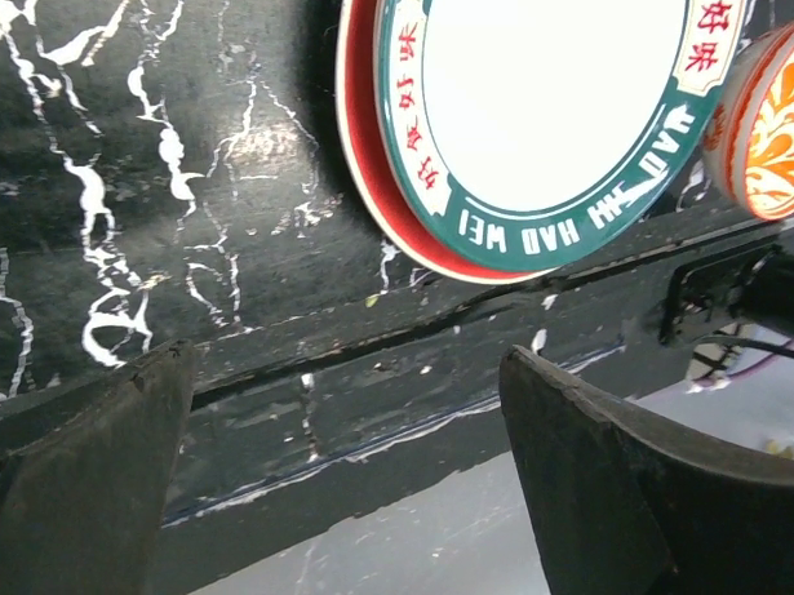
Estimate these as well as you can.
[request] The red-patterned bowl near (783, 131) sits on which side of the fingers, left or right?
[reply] Right, as far as I can tell.
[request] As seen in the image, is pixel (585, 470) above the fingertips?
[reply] No.
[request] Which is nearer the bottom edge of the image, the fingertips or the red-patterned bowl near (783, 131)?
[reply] The fingertips are nearer the bottom of the image than the red-patterned bowl near (783, 131).
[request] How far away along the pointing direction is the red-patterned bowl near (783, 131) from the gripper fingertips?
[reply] 0.224m or so.
